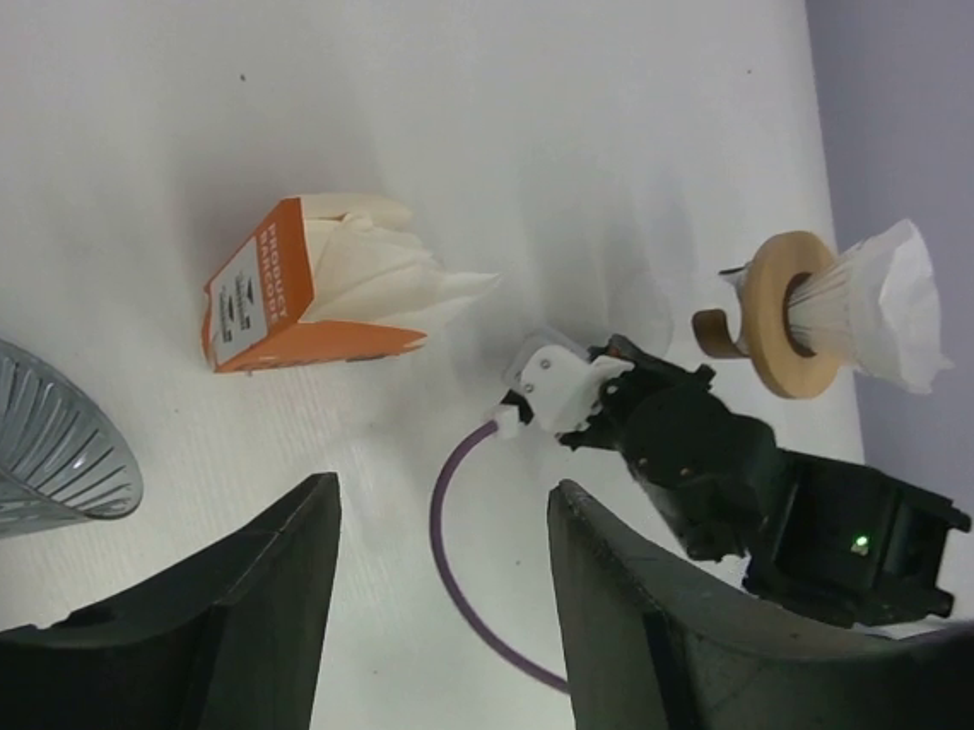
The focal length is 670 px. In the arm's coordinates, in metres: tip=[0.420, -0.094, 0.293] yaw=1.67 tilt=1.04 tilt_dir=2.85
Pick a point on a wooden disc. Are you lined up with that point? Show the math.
Wooden disc: pixel (793, 375)
Spot straight below the gripper: (180, 467)
Error right in the picture ≈ 0.376 m
Error up in the picture ≈ 0.062 m
Picture right, in the arm's axes = (cos(yaw), sin(yaw)) = (cos(1.67), sin(1.67)) = (-0.099, 0.995)
Picture up, in the arm's axes = (-sin(yaw), cos(yaw)) = (-0.995, -0.099)
Move = error right × picture right + error up × picture up = 0.376 × (-0.099, 0.995) + 0.062 × (-0.995, -0.099) = (-0.099, 0.368) m
New position = tip + move = (0.420, -0.094) + (-0.099, 0.368) = (0.321, 0.274) m
Length of the move = √((-0.099)² + 0.368²) = 0.381 m
Lined up (within 0.02 m)? 0.381 ≥ 0.02, so no
